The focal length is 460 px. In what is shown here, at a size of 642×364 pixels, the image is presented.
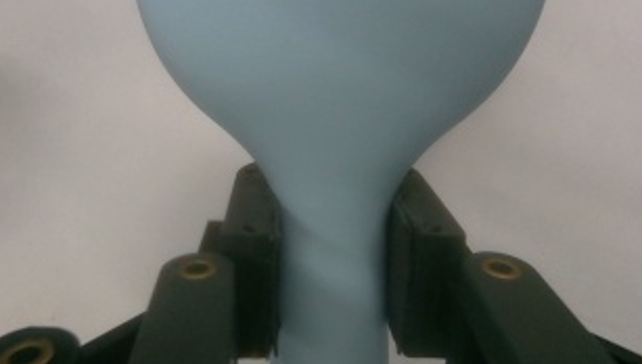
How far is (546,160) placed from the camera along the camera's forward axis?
0.221 m

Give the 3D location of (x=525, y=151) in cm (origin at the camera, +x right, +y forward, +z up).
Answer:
(9.7, 22.5, 1.5)

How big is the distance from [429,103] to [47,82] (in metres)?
0.319

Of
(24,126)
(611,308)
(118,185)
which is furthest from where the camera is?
(24,126)

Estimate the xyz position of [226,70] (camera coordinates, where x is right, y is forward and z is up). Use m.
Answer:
(-0.016, 0.074, 0.019)

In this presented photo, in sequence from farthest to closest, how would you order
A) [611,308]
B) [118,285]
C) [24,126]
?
[24,126] > [118,285] > [611,308]

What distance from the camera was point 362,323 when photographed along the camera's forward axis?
82 mm

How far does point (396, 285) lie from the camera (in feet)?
0.269

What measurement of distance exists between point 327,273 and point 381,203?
16mm

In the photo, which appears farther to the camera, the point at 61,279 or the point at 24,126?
the point at 24,126

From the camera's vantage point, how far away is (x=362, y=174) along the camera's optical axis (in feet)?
0.271

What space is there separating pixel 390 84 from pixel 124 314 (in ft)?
0.597

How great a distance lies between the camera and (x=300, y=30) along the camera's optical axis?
0.070 m

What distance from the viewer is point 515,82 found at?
0.821 ft

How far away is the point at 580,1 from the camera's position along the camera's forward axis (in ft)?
0.914

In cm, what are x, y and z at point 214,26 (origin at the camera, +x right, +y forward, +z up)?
(-1.7, 7.1, 2.5)

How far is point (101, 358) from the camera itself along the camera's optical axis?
6.2 centimetres

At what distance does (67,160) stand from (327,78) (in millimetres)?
244

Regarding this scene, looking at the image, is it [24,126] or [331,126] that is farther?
[24,126]

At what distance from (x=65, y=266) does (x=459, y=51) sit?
0.726ft

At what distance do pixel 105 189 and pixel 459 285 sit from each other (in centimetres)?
22.5

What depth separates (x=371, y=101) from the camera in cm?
7.6
